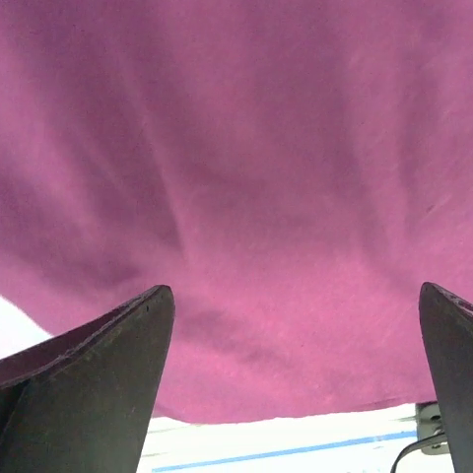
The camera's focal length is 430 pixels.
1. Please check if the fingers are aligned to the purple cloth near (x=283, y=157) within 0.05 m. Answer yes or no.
yes
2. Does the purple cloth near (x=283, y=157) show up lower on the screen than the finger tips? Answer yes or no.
no
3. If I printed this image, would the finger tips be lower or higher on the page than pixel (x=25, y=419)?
higher
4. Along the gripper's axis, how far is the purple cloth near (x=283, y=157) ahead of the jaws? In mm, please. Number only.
31
